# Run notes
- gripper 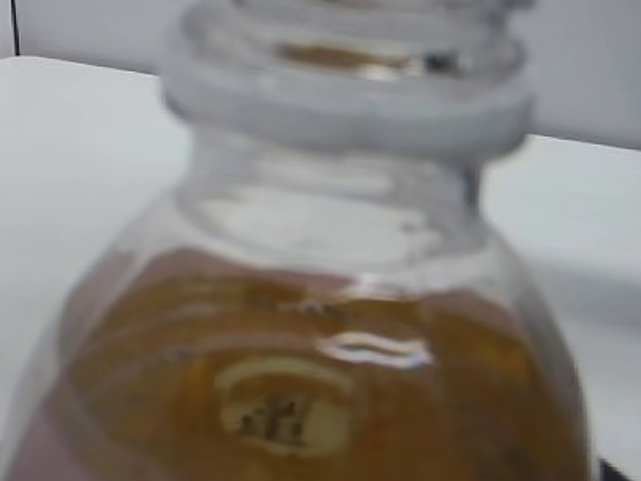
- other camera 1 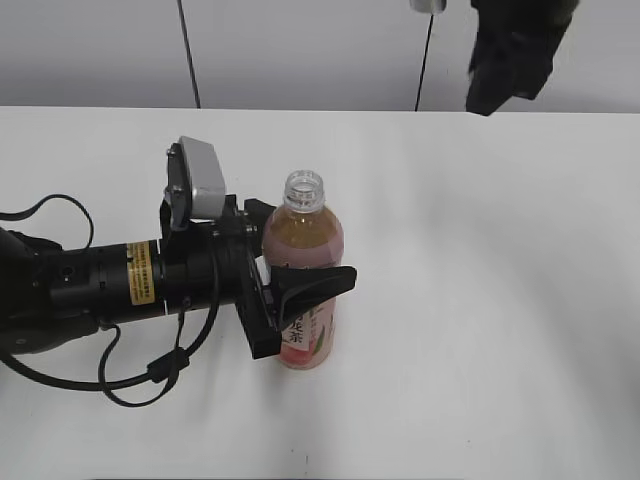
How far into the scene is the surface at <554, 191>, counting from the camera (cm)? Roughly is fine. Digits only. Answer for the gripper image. 37
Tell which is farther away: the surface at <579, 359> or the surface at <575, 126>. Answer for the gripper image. surface at <575, 126>
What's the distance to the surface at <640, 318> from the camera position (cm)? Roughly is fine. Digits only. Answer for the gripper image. 28
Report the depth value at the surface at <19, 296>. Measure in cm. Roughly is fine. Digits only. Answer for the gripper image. 26
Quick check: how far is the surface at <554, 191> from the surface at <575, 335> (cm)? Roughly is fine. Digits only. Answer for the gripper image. 12
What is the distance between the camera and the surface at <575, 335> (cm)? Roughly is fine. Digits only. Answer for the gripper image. 27
